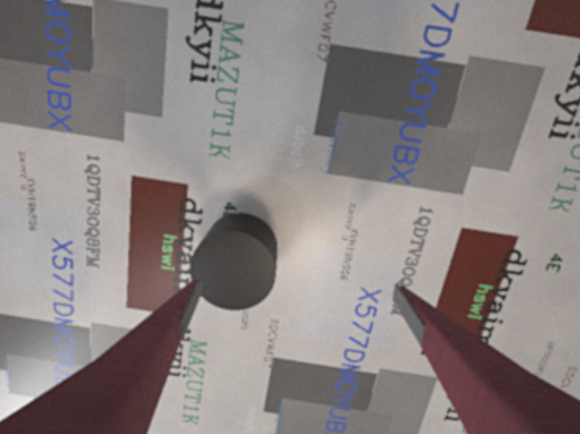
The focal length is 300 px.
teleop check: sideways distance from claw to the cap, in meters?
Left: 0.027 metres.
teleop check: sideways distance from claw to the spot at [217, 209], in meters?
Left: 0.041 metres.
